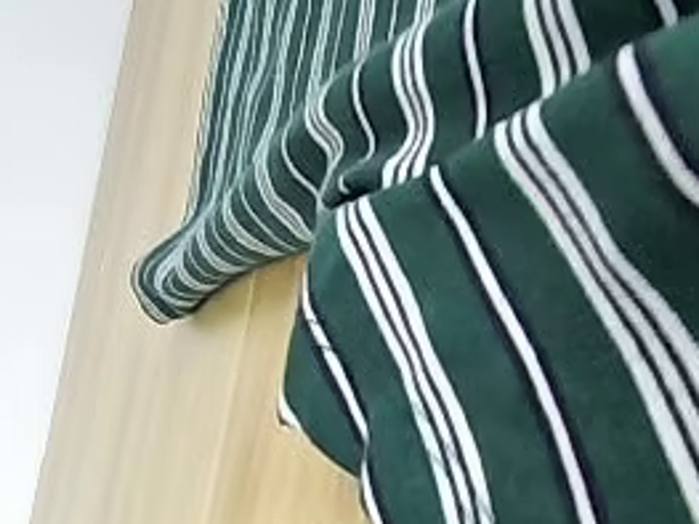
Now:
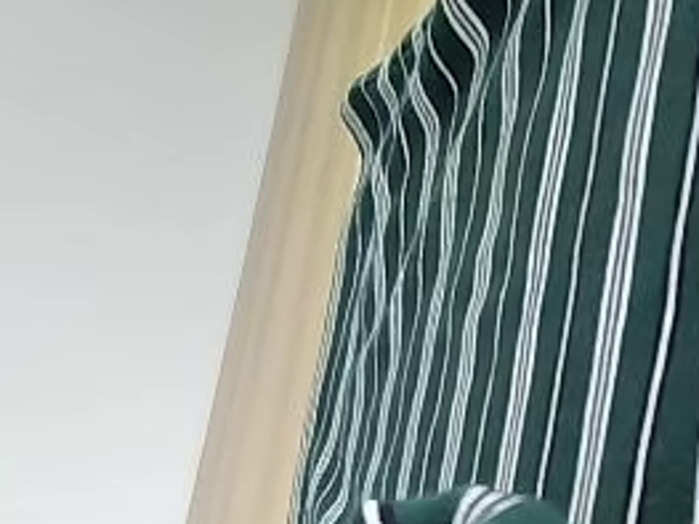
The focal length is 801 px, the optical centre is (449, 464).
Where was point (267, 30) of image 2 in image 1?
out of view
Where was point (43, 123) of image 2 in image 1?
out of view
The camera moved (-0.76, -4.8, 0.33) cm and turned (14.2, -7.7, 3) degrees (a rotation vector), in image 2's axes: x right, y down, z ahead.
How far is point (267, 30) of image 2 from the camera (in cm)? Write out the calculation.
In image 1: out of view, so can't triangulate
Depth ≈ 75.4 cm
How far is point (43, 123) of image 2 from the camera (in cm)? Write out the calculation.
In image 1: out of view, so can't triangulate
Depth ≈ 66.4 cm
